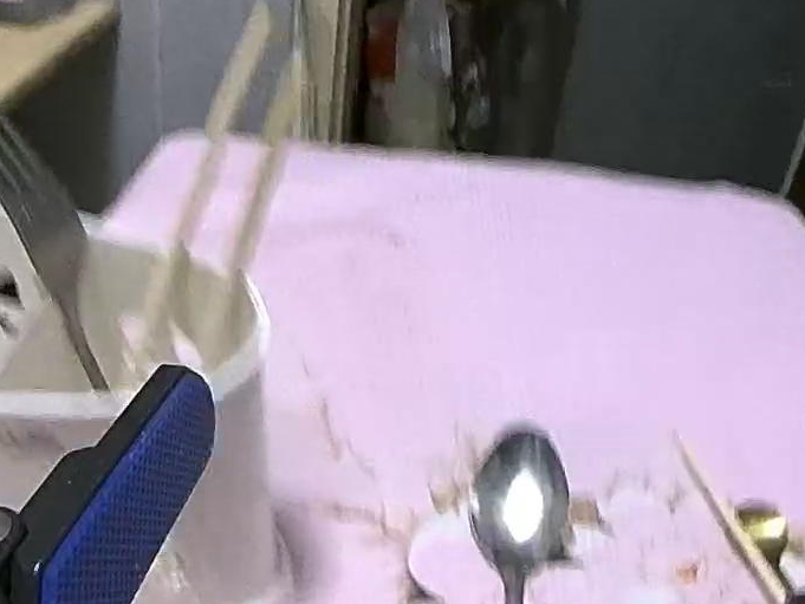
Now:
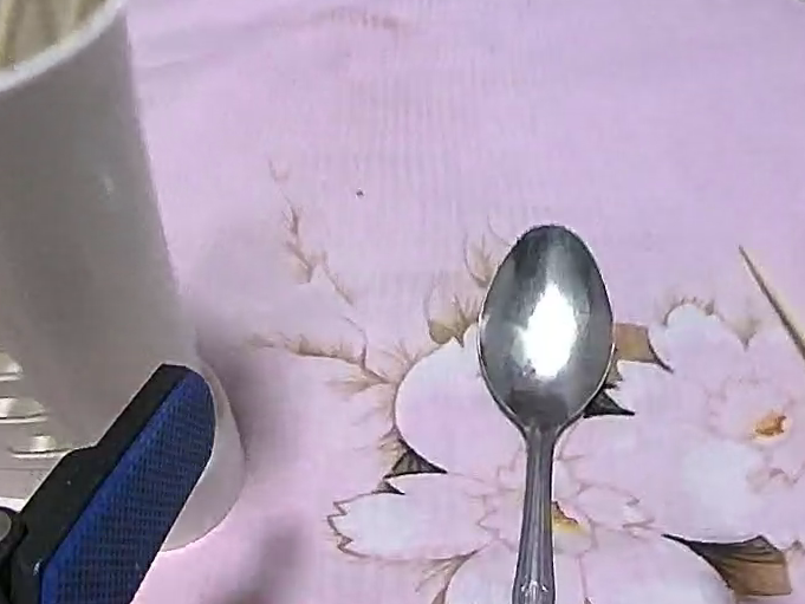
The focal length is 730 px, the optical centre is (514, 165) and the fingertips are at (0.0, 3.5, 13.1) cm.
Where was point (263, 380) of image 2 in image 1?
[306, 531]
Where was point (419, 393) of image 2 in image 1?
[424, 546]
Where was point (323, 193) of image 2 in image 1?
[345, 388]
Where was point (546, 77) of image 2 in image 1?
[524, 287]
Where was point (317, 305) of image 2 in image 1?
[346, 478]
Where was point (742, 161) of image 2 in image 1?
[682, 359]
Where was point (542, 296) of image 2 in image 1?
[518, 479]
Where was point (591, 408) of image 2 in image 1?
[552, 560]
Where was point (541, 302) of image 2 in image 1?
[518, 482]
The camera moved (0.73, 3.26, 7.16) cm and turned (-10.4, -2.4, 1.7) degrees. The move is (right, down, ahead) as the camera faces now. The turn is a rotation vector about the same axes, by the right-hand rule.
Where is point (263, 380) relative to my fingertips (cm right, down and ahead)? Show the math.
In image 1: (306, 531)
Lens distortion: too large to triangulate
Depth ≈ 18.9 cm
Right of the camera ≈ -7.0 cm
Down from the camera ≈ 6.0 cm
Offset = (right, down, depth) − fingertips = (-7.0, 6.0, 18.9) − (0.0, 3.5, 13.1) = (-7.0, 2.5, 5.8) cm
Is that point where the fingertips would close? no
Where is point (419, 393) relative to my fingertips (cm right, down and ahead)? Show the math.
In image 1: (424, 546)
Lens distortion: too large to triangulate
Depth ≈ 19.0 cm
Right of the camera ≈ -2.6 cm
Down from the camera ≈ 6.2 cm
Offset = (right, down, depth) − fingertips = (-2.6, 6.2, 19.0) − (0.0, 3.5, 13.1) = (-2.6, 2.7, 5.9) cm
Is that point where the fingertips would close? no
